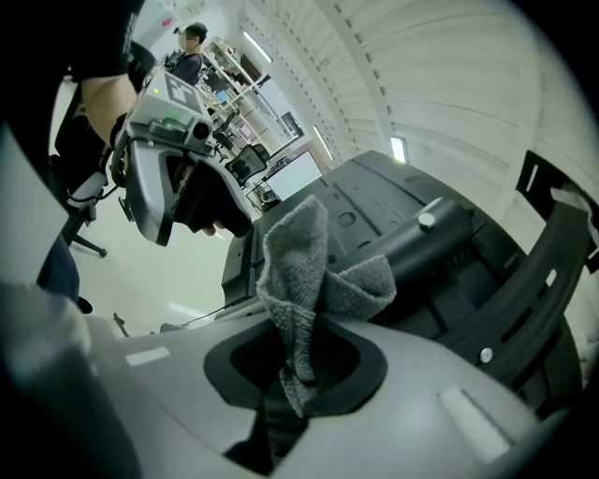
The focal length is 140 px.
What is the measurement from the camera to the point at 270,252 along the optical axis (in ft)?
0.311

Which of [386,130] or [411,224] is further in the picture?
[386,130]

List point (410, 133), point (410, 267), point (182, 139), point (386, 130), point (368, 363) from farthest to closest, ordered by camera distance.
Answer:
point (386, 130), point (410, 133), point (182, 139), point (410, 267), point (368, 363)

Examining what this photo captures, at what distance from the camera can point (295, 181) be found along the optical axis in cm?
234.0

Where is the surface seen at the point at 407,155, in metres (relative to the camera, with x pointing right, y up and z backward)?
(1.176, 0.906, -1.190)

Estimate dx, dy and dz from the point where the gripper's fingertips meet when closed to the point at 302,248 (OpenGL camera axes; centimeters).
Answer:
(0.9, 4.6, 1.1)

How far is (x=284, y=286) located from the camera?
9.1cm

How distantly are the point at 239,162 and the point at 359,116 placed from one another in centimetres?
230.0

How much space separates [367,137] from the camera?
2221mm

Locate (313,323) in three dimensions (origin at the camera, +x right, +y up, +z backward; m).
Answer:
(0.009, -0.056, -0.085)

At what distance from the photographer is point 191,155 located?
0.115 m

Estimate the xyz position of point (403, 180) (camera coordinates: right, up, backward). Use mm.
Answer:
(270, 152, -303)

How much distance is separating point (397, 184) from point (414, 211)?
0.354 feet

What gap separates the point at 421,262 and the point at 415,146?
2252 mm

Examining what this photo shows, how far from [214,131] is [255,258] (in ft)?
12.426

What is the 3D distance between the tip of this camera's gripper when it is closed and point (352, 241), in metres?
0.120

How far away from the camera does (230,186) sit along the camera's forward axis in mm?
131

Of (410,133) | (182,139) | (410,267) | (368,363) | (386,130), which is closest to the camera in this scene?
(368,363)

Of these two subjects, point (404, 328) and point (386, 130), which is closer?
point (404, 328)

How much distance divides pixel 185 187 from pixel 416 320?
27.0 cm

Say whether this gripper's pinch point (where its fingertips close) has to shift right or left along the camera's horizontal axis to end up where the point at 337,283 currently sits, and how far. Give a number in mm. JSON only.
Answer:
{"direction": "right", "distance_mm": 33}

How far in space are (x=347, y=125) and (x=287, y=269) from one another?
3724 millimetres

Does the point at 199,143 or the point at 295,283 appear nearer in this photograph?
the point at 295,283

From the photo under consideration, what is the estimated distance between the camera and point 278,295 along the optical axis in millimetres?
88

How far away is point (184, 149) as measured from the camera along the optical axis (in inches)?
4.36

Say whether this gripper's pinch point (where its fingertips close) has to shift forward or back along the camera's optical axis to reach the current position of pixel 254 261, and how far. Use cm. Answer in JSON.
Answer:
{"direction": "forward", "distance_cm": 32.0}

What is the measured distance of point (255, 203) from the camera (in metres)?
3.496
